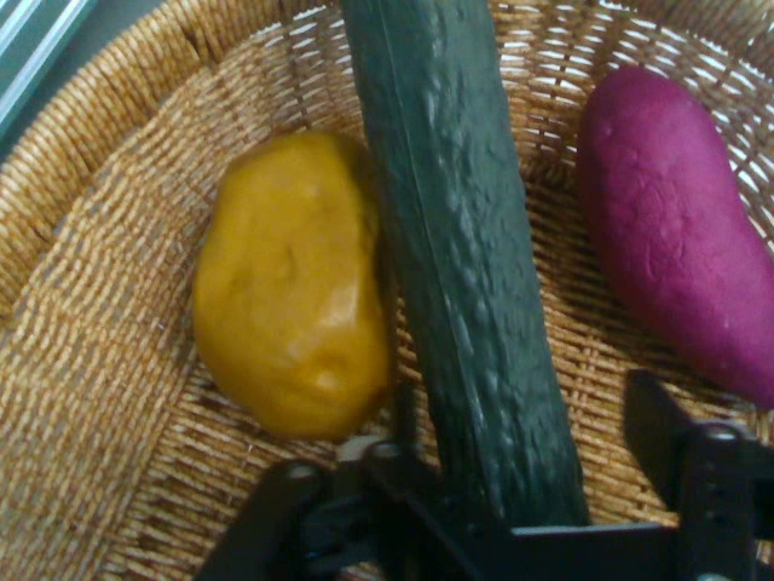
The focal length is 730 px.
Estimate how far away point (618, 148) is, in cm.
21.9
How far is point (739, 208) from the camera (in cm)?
21.2
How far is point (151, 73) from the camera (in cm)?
20.6
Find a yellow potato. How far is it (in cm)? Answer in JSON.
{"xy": [290, 283], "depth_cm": 19.4}
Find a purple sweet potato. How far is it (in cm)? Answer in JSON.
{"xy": [676, 229], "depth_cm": 20.8}
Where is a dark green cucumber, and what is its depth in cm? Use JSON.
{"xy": [467, 265], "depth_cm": 17.6}
